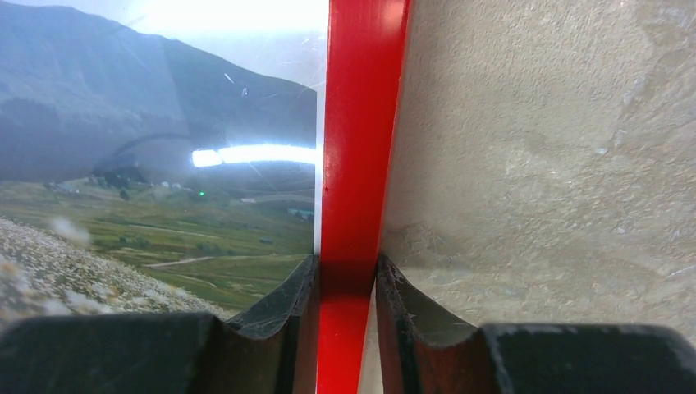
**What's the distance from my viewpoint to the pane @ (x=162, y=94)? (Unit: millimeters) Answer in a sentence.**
Relative to the camera, the pane @ (x=162, y=94) sits at a depth of 132 millimetres.

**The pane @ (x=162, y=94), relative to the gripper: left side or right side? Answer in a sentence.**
For alignment with the pane @ (x=162, y=94), the direction of travel is left.

